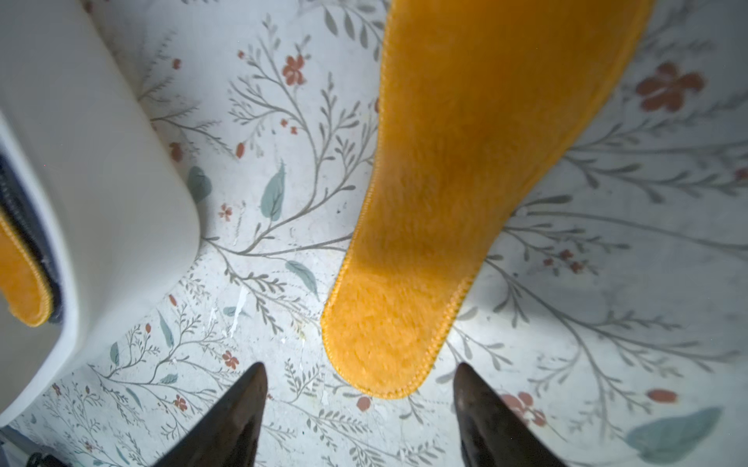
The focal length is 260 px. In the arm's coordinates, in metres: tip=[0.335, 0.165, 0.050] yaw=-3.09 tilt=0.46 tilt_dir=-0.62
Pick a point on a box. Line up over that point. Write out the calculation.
Box: at (101, 161)
Spot straight below the gripper: (389, 329)
Offset right in the picture ~ -0.121 m
Offset up in the picture ~ 0.072 m
Picture right, in the arm's axes = (cos(yaw), sin(yaw)) = (cos(-3.09), sin(-3.09)) = (-0.999, -0.052)
Picture up, in the arm's axes = (-sin(yaw), cos(yaw)) = (0.052, -0.999)
Move = offset right * picture right + offset up * picture up = -0.121 * (-0.999, -0.052) + 0.072 * (0.052, -0.999) = (0.125, -0.066) m
New position = tip + move = (0.335, 0.165) + (0.125, -0.066) = (0.460, 0.099) m
Length of the move = sqrt(0.125**2 + (-0.066)**2) = 0.141 m
Lined up to begin with (within 0.02 m)? 0.141 >= 0.02, so no
